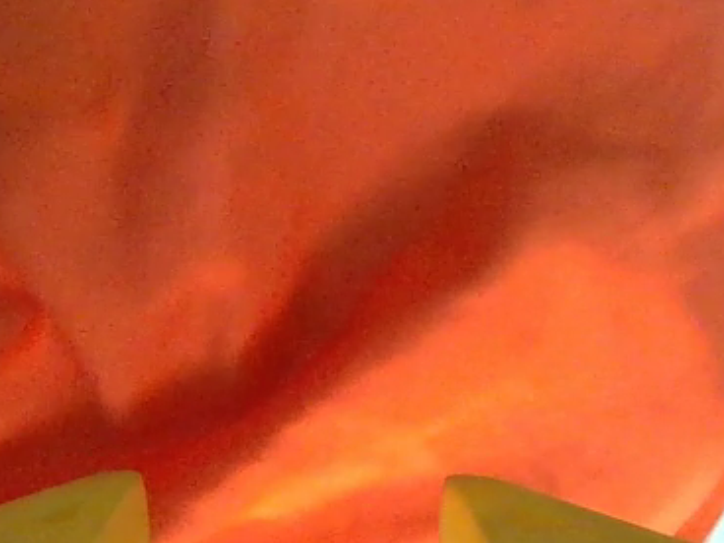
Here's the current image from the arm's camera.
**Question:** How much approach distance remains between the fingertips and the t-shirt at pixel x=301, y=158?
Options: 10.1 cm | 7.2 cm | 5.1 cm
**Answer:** 10.1 cm

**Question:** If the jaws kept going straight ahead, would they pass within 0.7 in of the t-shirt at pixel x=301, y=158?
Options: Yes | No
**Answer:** Yes

